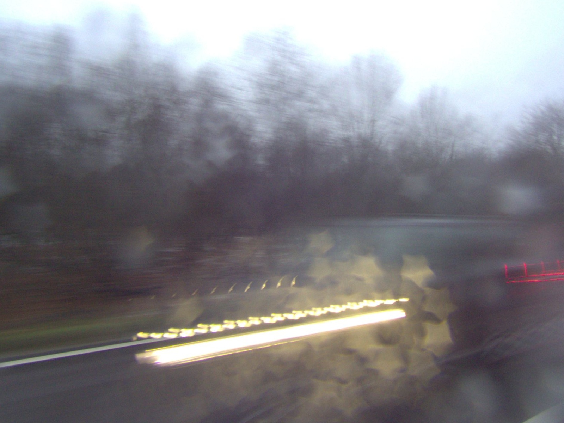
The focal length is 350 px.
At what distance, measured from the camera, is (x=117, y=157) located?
799 cm

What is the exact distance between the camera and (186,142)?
11211mm

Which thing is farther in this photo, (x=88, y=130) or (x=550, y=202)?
(x=550, y=202)

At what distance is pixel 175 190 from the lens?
36.2 feet

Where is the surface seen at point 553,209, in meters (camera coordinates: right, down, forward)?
(22.37, -0.16, 28.97)

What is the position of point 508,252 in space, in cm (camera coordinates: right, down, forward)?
(234, 41, 362)

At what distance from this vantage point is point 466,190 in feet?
64.4

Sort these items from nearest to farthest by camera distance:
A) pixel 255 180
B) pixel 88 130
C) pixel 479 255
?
pixel 479 255 → pixel 88 130 → pixel 255 180

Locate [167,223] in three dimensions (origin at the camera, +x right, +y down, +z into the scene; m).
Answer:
(-3.13, 0.31, 9.39)

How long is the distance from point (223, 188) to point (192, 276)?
526 cm

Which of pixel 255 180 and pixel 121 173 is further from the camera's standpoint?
pixel 255 180

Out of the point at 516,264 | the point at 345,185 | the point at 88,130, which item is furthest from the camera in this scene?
the point at 345,185

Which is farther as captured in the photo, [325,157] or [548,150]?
[548,150]

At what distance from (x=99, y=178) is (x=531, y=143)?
3320 centimetres

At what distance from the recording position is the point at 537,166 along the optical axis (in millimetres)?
27129

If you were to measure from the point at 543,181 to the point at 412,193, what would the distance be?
17059mm

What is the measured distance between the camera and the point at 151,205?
9.66m

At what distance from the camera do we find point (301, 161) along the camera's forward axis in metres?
18.2

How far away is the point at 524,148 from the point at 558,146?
2312 millimetres

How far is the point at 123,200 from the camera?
34.7 feet

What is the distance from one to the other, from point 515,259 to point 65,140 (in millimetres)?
8358

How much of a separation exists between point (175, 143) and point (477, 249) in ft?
34.6

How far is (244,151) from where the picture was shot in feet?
47.2
